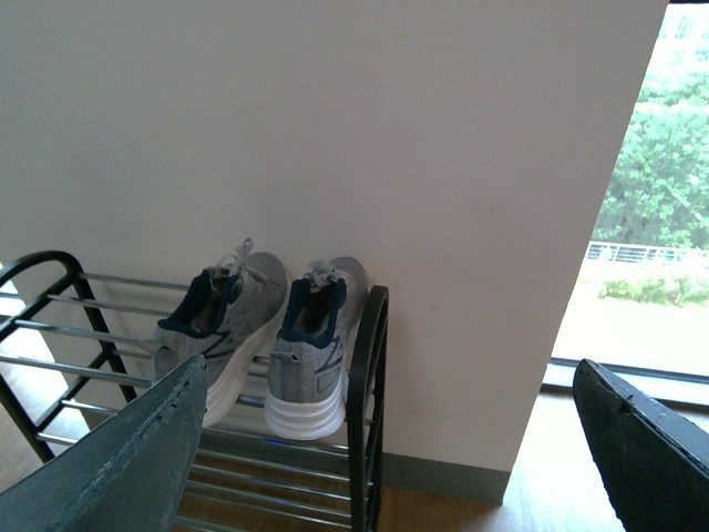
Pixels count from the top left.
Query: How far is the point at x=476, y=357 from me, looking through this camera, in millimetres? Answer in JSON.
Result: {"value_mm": 659}
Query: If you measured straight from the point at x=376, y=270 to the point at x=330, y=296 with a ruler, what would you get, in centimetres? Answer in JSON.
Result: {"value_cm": 13.8}
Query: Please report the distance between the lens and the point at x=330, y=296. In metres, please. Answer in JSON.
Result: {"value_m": 0.480}
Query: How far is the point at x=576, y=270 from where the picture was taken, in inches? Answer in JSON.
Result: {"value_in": 22.2}
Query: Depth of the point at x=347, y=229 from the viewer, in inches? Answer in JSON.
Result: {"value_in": 22.9}
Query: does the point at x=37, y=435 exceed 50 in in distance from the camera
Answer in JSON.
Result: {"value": false}
